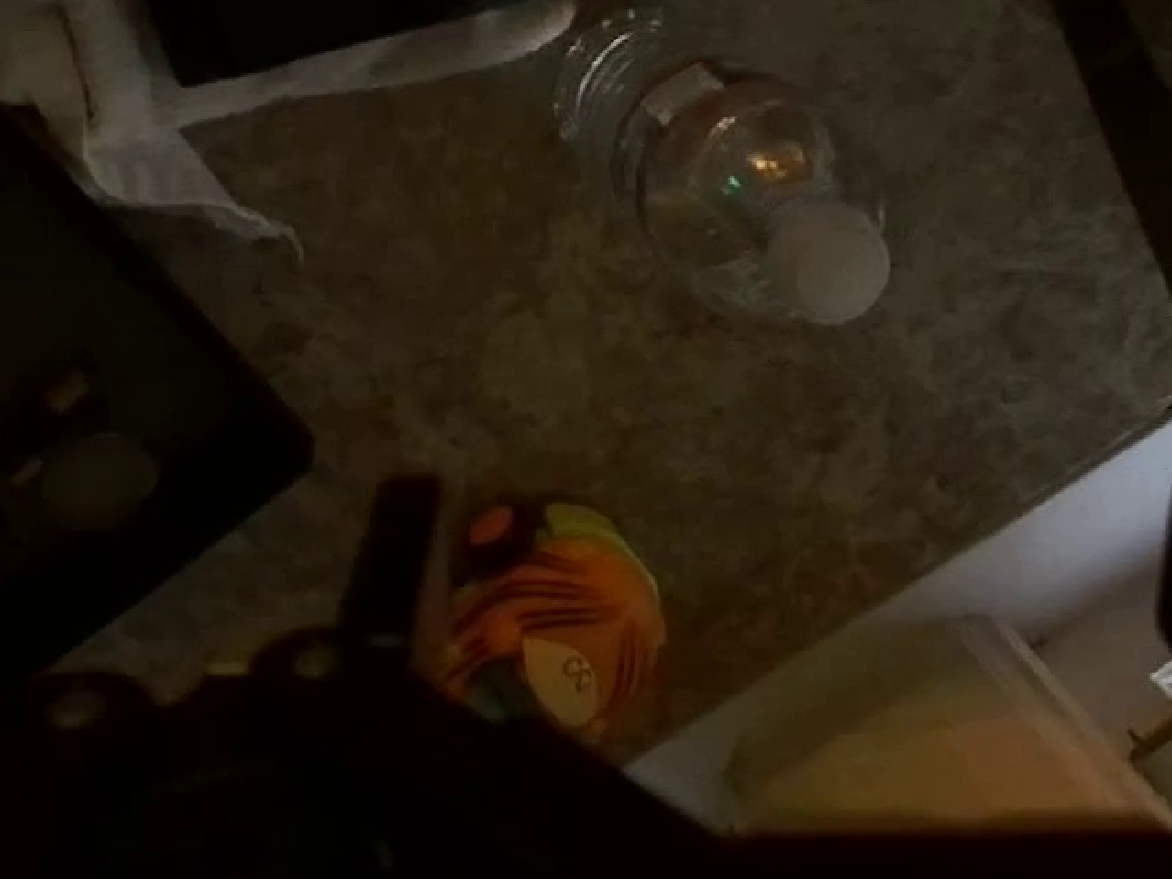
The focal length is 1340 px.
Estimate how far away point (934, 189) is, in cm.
54.1
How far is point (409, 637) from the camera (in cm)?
12.6
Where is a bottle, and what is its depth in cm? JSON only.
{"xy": [703, 142], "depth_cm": 35.2}
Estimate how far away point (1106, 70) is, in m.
0.56
